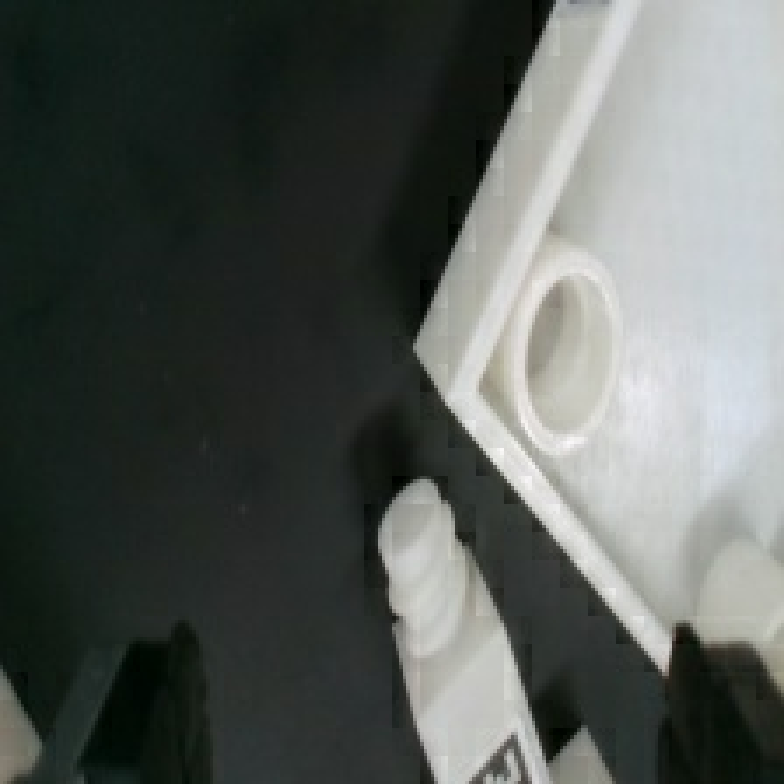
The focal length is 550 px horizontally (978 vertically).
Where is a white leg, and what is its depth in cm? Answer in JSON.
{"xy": [442, 631], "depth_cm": 16.1}
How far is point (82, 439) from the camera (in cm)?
15.1
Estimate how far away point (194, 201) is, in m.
0.148
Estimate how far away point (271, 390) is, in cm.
16.1
